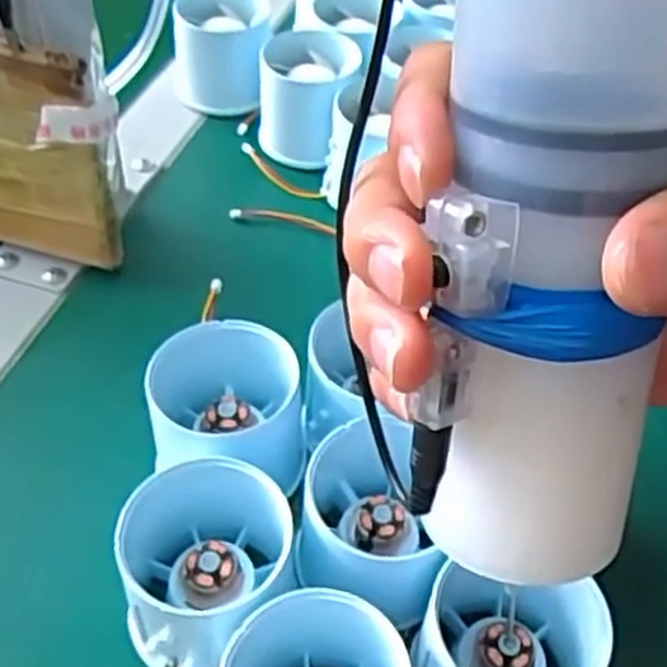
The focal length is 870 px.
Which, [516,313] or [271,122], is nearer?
[516,313]

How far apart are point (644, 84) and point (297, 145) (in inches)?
11.81

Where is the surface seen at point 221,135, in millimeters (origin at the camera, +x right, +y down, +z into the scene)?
(-62, -110, 480)

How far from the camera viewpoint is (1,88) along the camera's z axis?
0.34 m

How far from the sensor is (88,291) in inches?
15.48

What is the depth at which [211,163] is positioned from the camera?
0.46 m

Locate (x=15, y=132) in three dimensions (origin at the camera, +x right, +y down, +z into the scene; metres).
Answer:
(-0.127, -0.081, 0.351)

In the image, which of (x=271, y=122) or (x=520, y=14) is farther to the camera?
(x=271, y=122)

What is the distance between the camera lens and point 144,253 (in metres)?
0.41

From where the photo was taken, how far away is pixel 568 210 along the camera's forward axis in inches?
6.66

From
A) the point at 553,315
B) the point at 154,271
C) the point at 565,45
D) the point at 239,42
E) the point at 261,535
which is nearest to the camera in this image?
the point at 565,45

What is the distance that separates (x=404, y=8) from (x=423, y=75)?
302mm

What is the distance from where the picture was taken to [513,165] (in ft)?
0.56

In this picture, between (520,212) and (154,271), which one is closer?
(520,212)

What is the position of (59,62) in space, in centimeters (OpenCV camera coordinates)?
(-10.2, -10.1, 32.4)

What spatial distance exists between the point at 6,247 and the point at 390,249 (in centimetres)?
28.0

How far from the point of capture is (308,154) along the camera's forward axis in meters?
0.45

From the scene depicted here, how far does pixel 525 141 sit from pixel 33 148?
24.8 centimetres

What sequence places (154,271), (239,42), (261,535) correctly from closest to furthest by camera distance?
(261,535) → (154,271) → (239,42)

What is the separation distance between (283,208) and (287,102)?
53 millimetres

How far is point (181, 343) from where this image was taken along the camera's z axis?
31.3 cm

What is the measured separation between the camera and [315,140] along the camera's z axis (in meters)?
0.44
